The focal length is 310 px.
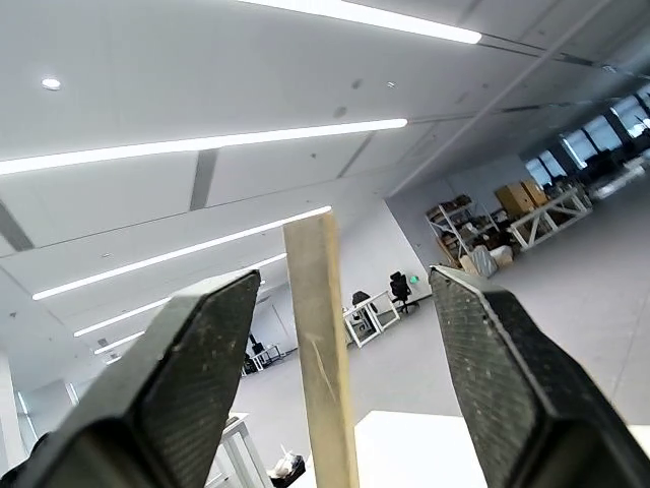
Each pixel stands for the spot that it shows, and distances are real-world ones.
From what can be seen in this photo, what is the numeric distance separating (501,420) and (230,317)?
0.068 meters

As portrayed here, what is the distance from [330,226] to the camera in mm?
89

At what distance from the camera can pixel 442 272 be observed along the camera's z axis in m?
0.097

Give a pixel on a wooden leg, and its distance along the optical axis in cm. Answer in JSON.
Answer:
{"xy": [324, 356], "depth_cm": 9.5}

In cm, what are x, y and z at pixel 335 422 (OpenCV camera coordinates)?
(0.0, 5.3, 10.0)

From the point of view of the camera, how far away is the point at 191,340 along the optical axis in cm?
6.2

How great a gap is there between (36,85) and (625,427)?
217.5 cm

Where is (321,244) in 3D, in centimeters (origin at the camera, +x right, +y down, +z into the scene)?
(-0.4, -0.4, 8.8)

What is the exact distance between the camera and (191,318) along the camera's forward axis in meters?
0.064

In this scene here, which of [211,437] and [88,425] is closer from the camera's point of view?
[88,425]

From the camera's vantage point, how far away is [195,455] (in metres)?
0.065

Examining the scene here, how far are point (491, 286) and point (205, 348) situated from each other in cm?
6.7

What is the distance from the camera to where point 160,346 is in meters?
0.059

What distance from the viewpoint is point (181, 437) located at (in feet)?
0.199

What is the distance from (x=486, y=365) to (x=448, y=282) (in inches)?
1.14

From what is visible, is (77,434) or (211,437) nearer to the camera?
(77,434)

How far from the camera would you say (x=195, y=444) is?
6.5 cm
